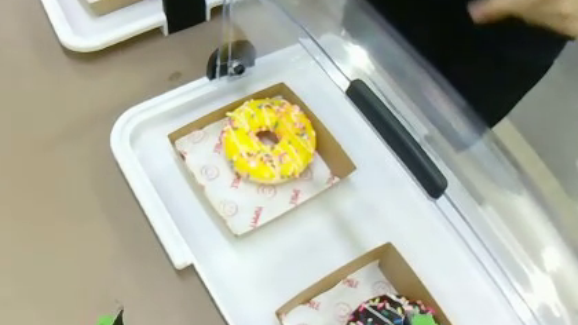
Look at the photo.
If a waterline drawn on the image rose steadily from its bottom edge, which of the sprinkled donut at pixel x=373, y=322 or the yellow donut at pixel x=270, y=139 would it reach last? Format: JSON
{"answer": "the yellow donut"}
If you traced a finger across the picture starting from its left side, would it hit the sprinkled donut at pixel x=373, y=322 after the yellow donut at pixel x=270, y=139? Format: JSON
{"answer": "yes"}
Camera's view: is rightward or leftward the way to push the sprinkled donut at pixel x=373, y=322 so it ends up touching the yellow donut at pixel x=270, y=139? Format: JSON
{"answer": "leftward"}
